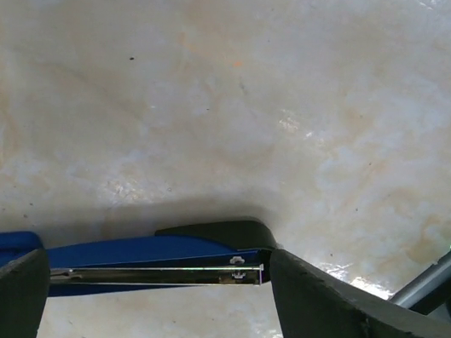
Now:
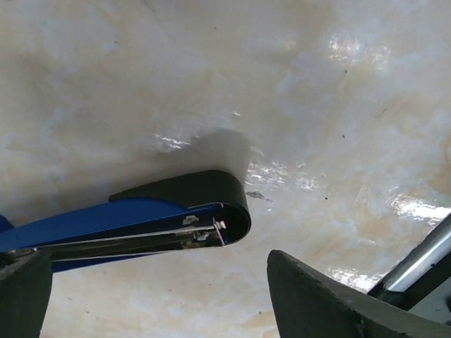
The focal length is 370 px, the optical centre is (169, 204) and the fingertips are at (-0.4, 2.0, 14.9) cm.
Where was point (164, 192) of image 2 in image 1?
[213, 234]
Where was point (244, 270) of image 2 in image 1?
[248, 308]
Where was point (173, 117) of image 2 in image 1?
[232, 175]
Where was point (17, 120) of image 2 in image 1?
[93, 153]
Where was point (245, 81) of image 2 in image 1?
[297, 158]
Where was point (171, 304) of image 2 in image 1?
[170, 335]
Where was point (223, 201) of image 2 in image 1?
[268, 248]
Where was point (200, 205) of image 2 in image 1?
[249, 249]
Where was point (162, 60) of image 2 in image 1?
[239, 131]
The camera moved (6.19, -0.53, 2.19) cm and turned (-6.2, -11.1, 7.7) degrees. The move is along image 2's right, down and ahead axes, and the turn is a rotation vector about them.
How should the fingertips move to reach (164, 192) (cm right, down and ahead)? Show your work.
Same point in image 1: (213, 234)
Lens distortion: small
Corrected for the turn = (213, 234) rotated by (6.2, 11.1, -7.7) degrees = (289, 183)
Shift in x = 289 - 164 = 125 px
Pixels from centre = 289 - 169 = 120 px
Depth = (focal length × move right - pixels from centre × move ahead) / shift = (370 × 6.19 - 120 × 2.19) / 125 = (2290.3 - 262.8) / 125 = 2027.5 / 125 = 16.2 cm
Right of the camera = (x - centre x) × depth / focal length = (164 - 169) × 16.2 / 370 = -0.2 cm
Down from the camera = (y - centre y) × depth / focal length = (192 - 204) × 16.2 / 370 = -0.5 cm
From the fingertips = (right, down, depth) - fingertips = (-0.2, -0.5, 16.2) - (-0.4, 2.0, 14.9) = (0.2, -2.5, 1.3) cm
Would the fingertips close on that exact spot? no
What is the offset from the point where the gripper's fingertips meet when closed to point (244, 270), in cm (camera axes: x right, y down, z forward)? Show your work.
Same point in image 1: (248, 308)
Lens distortion: small
Corrected for the turn = (248, 308) rotated by (6.2, 11.1, -7.7) degrees = (336, 254)
Shift in x = 336 - 244 = 92 px
Pixels from centre = 336 - 169 = 167 px
Depth = (focal length × move right - pixels from centre × move ahead) / shift = (370 × 6.19 - 167 × 2.19) / 92 = (2290.3 - 365.73) / 92 = 1924.57 / 92 = 20.9 cm
Right of the camera = (x - centre x) × depth / focal length = (244 - 169) × 20.9 / 370 = 4.2 cm
Down from the camera = (y - centre y) × depth / focal length = (270 - 204) × 20.9 / 370 = 3.7 cm
From the fingertips = (right, down, depth) - fingertips = (4.2, 3.7, 20.9) - (-0.4, 2.0, 14.9) = (4.6, 1.7, 6.0) cm
Would the fingertips close on that exact spot? no
